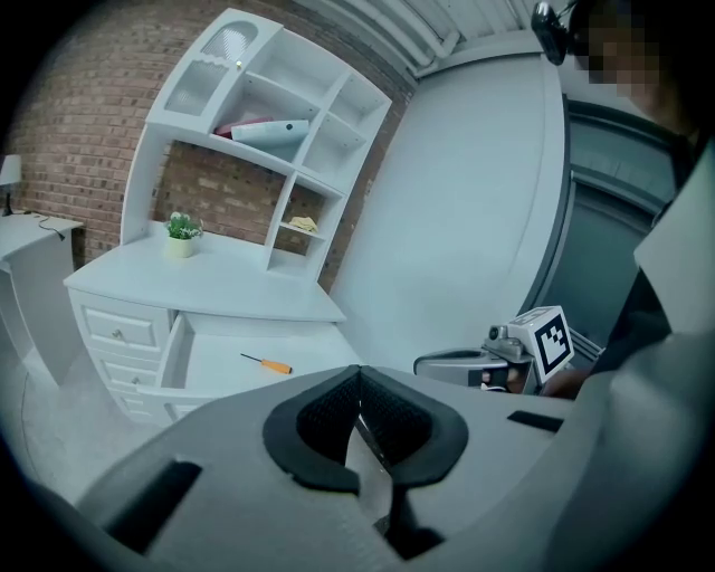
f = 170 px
The depth gap between point (234, 291) and the farther point (255, 257) is 14.6 inches.
The distance from the camera to point (298, 167) is 25.7 inches.
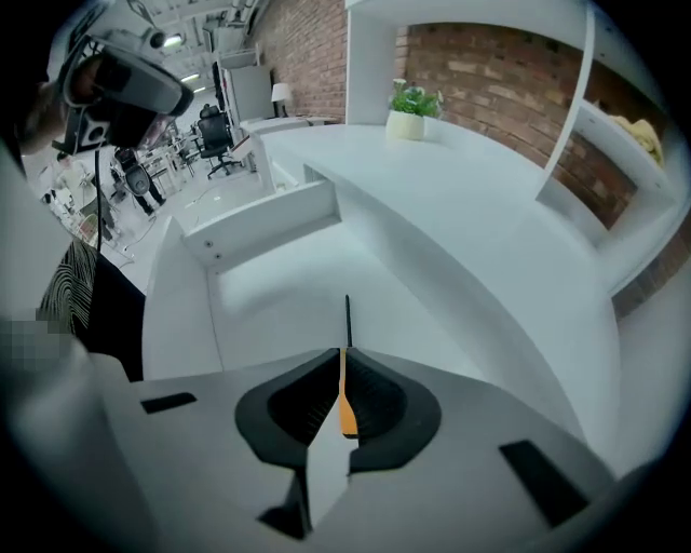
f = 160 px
The depth gap between point (397, 302) and the farther point (233, 178) is 70.5 inches.
The distance from the camera to point (286, 176) is 15.8 inches.
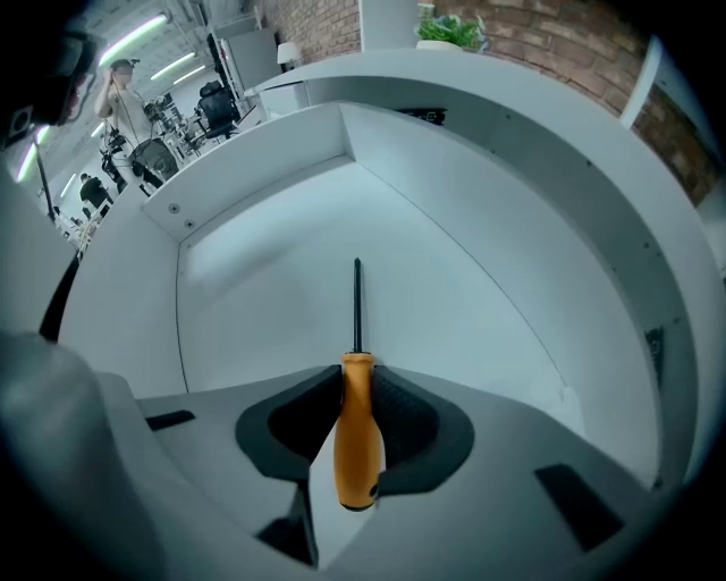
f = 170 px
The depth gap between point (449, 330) and the farther point (391, 233) is 1.7 inches.
The distance from the camera to point (416, 250) is 6.0 inches.
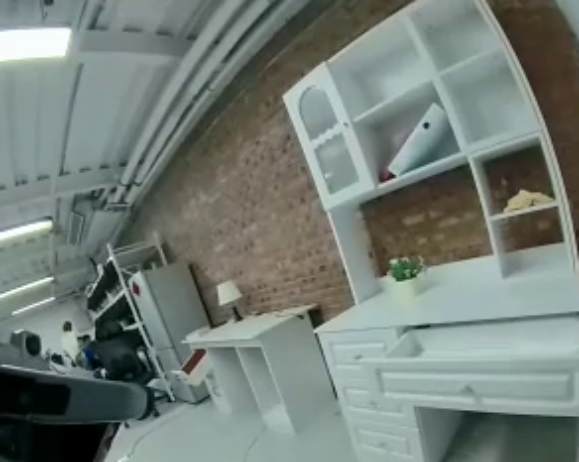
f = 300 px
The distance from the camera to point (165, 377) is 115.4 inches.
